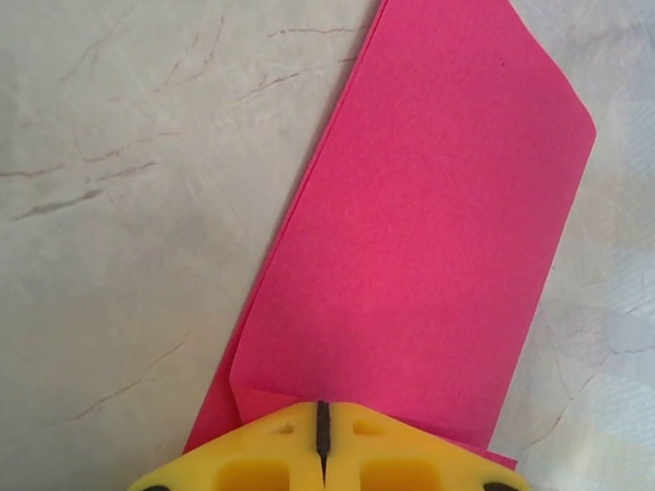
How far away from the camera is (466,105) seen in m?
0.107

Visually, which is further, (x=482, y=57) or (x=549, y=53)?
(x=549, y=53)

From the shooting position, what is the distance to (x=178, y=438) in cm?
7.6

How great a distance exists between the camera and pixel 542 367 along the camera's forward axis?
0.525 ft

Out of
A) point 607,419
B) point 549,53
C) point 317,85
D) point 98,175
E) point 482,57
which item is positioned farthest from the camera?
point 607,419

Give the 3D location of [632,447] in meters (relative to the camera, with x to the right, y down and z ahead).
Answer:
(0.151, 0.100, 0.248)

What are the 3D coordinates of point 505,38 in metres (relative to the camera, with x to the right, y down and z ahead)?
(0.041, -0.047, 0.113)

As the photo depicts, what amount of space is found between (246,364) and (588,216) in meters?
0.132

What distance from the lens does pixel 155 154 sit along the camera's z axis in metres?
0.066

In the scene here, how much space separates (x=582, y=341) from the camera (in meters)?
0.179

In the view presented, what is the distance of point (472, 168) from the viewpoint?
113mm

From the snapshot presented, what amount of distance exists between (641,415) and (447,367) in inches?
7.41

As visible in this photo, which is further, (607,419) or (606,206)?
(607,419)

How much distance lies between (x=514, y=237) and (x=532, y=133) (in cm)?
2.7

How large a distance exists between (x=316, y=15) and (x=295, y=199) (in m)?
0.030

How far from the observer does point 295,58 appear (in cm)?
7.8

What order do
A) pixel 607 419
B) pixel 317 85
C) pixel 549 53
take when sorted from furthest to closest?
1. pixel 607 419
2. pixel 549 53
3. pixel 317 85

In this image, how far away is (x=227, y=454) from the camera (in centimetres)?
7.2

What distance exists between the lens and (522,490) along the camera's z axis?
0.063m

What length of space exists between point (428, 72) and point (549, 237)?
7.3 centimetres

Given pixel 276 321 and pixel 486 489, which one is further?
pixel 276 321

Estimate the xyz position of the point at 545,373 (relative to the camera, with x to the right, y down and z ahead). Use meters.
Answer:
(0.071, 0.042, 0.162)
